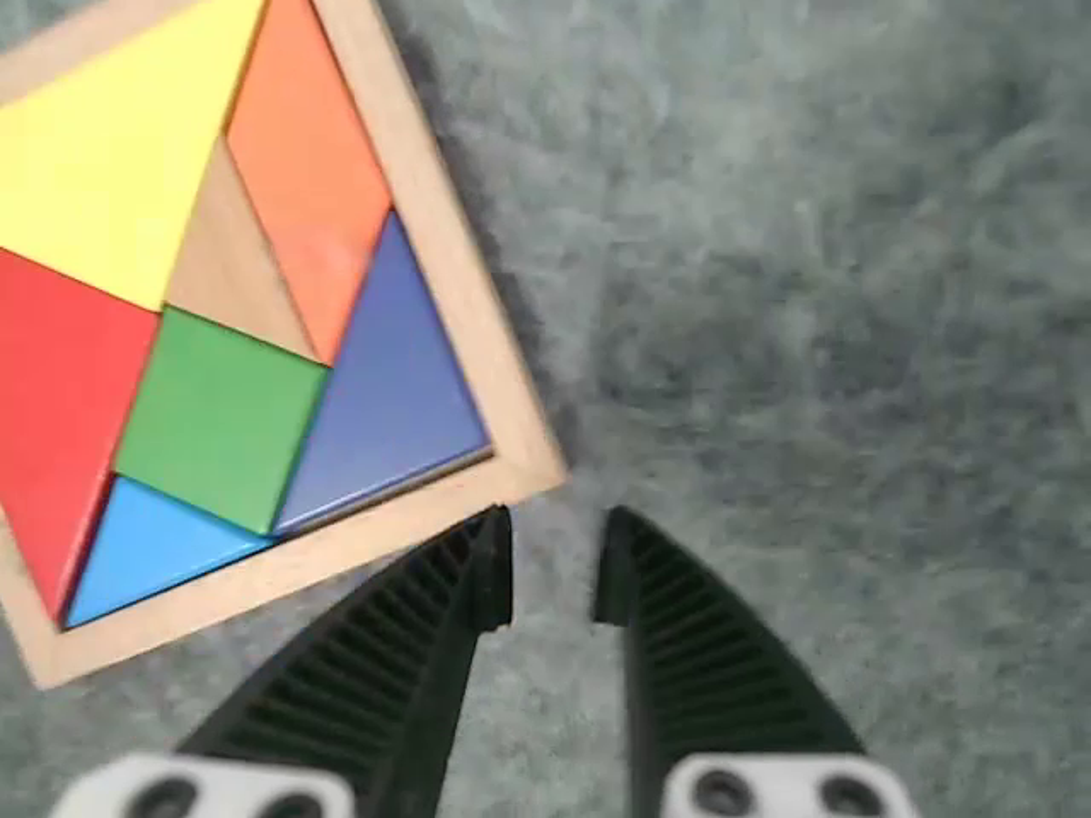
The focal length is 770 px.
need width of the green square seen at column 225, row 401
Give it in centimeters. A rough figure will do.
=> ~4 cm
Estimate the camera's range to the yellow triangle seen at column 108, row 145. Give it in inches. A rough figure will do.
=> ~6 in
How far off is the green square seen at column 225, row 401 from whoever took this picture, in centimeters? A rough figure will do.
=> ~16 cm
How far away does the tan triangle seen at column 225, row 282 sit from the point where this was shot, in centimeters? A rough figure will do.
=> ~15 cm
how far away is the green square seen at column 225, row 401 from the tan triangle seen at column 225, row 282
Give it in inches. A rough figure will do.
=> ~1 in
